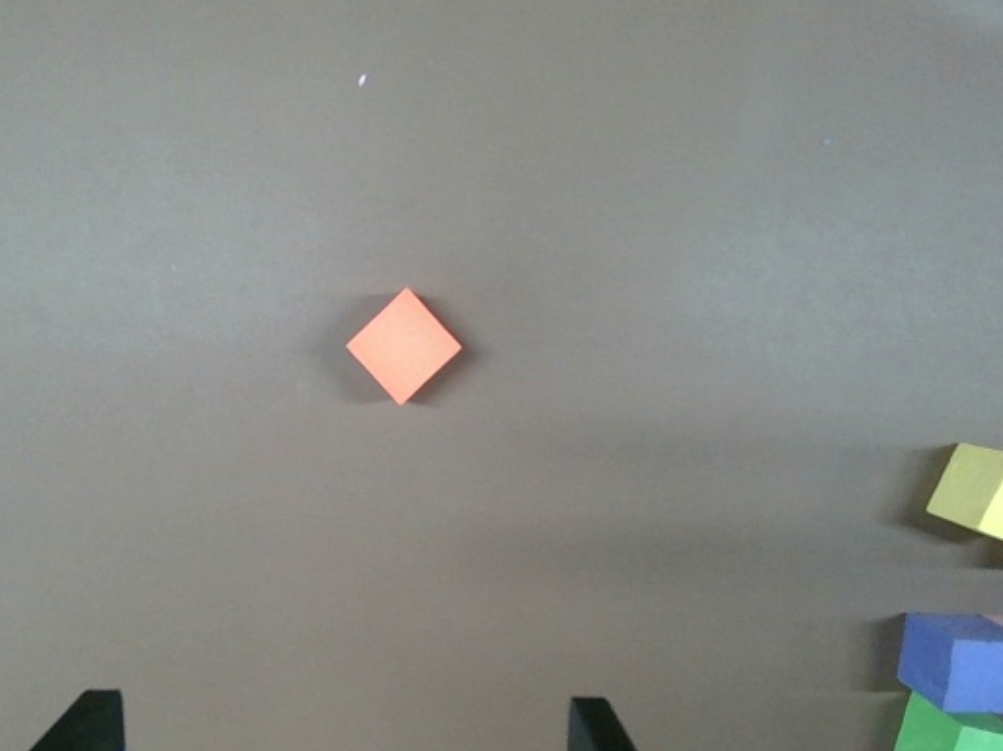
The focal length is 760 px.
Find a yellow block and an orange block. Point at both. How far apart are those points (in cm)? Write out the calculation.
Yellow block: pixel (970, 496), depth ≈ 58.0 cm
Orange block: pixel (402, 346), depth ≈ 55.3 cm
Gap in the image plane ≈ 45.4 cm
Depth gap = 58.0 − 55.3 = 2.7 cm
Total distance = √(gap in the image plane² + depth gap²) = √(45.4² + 2.7²) = 45.5 cm
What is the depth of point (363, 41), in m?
0.577
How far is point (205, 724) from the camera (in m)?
0.664
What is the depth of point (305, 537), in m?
0.636
